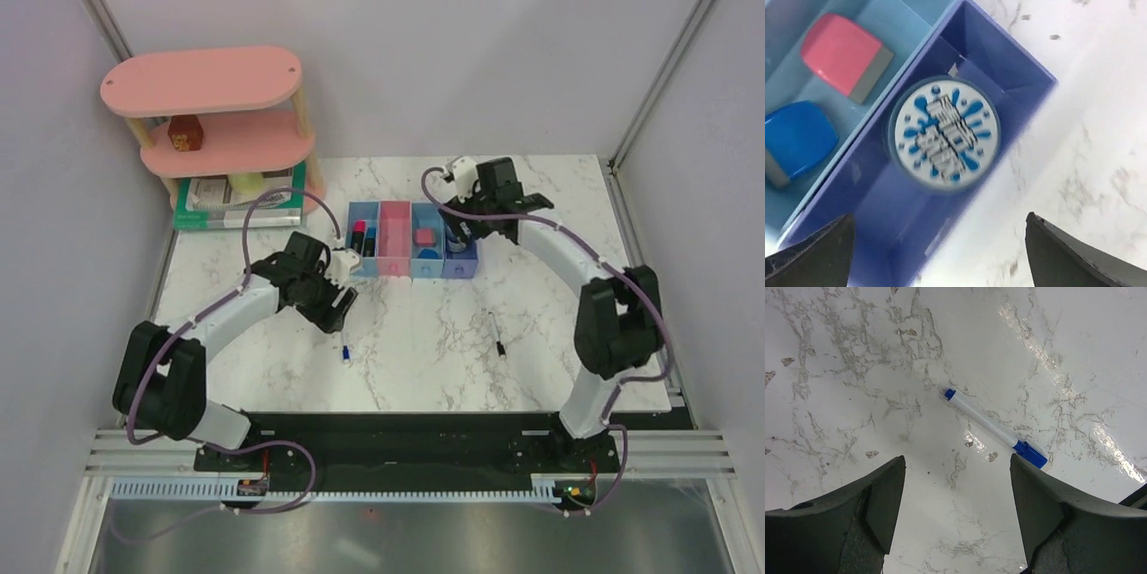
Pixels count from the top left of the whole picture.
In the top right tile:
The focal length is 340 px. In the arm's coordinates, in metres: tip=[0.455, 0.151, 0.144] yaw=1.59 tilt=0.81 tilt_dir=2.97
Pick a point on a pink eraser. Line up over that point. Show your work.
Pink eraser: pixel (846, 47)
Spot straight below the gripper: (910, 193)
Error right in the picture: about -0.044 m
Error up in the picture: about 0.099 m
Picture right, in the arm's axes = (cos(yaw), sin(yaw)) = (cos(1.59), sin(1.59)) = (-0.019, 1.000)
Picture up, in the arm's axes = (-sin(yaw), cos(yaw)) = (-1.000, -0.019)
Move = error right * picture right + error up * picture up = -0.044 * (-0.019, 1.000) + 0.099 * (-1.000, -0.019) = (-0.098, -0.046) m
New position = tip + move = (0.455, 0.151) + (-0.098, -0.046) = (0.357, 0.105) m
Distance to move = sqrt((-0.098)^2 + (-0.046)^2) = 0.108 m
Already lined up (within 0.02 m)? 0.108 >= 0.02, so no
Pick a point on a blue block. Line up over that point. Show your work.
Blue block: pixel (790, 141)
Spot straight below the gripper: (910, 193)
Error right in the picture: about -0.081 m
Error up in the picture: about 0.040 m
Picture right, in the arm's axes = (cos(yaw), sin(yaw)) = (cos(1.59), sin(1.59)) = (-0.019, 1.000)
Picture up, in the arm's axes = (-sin(yaw), cos(yaw)) = (-1.000, -0.019)
Move = error right * picture right + error up * picture up = -0.081 * (-0.019, 1.000) + 0.040 * (-1.000, -0.019) = (-0.038, -0.082) m
New position = tip + move = (0.455, 0.151) + (-0.038, -0.082) = (0.417, 0.069) m
Distance to move = sqrt((-0.038)^2 + (-0.082)^2) = 0.090 m
Already lined up (within 0.02 m)? 0.090 >= 0.02, so no
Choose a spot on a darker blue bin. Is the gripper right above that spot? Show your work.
Darker blue bin: pixel (877, 255)
Spot straight below the gripper: (910, 193)
Error right in the picture: about -0.026 m
Error up in the picture: about -0.044 m
Picture right, in the arm's axes = (cos(yaw), sin(yaw)) = (cos(1.59), sin(1.59)) = (-0.019, 1.000)
Picture up, in the arm's axes = (-sin(yaw), cos(yaw)) = (-1.000, -0.019)
Move = error right * picture right + error up * picture up = -0.026 * (-0.019, 1.000) + (-0.044) * (-1.000, -0.019) = (0.044, -0.025) m
New position = tip + move = (0.455, 0.151) + (0.044, -0.025) = (0.499, 0.126) m
Distance to move = sqrt(0.044^2 + (-0.025)^2) = 0.051 m
Lined up (within 0.02 m)? 0.051 >= 0.02, so no
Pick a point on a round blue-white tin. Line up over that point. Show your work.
Round blue-white tin: pixel (944, 132)
Spot straight below the gripper: (910, 193)
Error right in the picture: about 0.011 m
Error up in the picture: about 0.043 m
Picture right, in the arm's axes = (cos(yaw), sin(yaw)) = (cos(1.59), sin(1.59)) = (-0.019, 1.000)
Picture up, in the arm's axes = (-sin(yaw), cos(yaw)) = (-1.000, -0.019)
Move = error right * picture right + error up * picture up = 0.011 * (-0.019, 1.000) + 0.043 * (-1.000, -0.019) = (-0.043, 0.010) m
New position = tip + move = (0.455, 0.151) + (-0.043, 0.010) = (0.412, 0.161) m
Distance to move = sqrt((-0.043)^2 + 0.010^2) = 0.044 m
Already lined up (within 0.02 m)? 0.044 >= 0.02, so no
